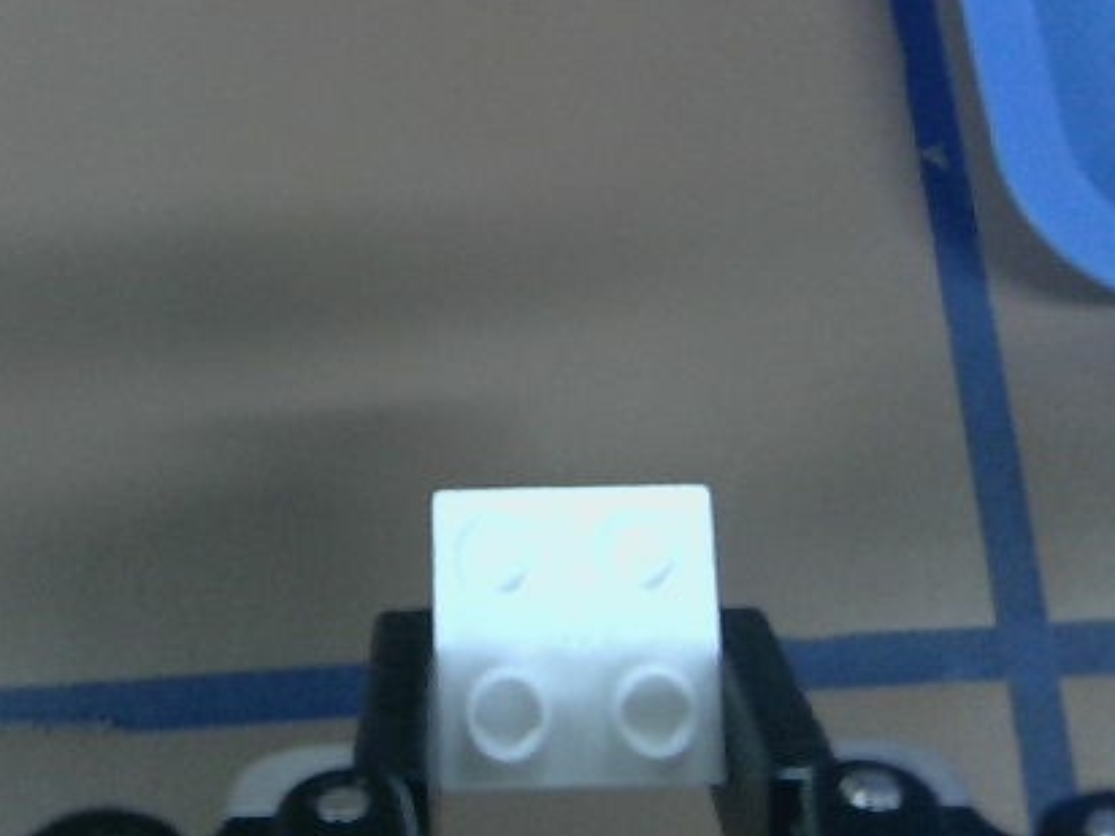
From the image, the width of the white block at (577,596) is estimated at 3.1 centimetres.
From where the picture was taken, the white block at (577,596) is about 13.9 centimetres away.
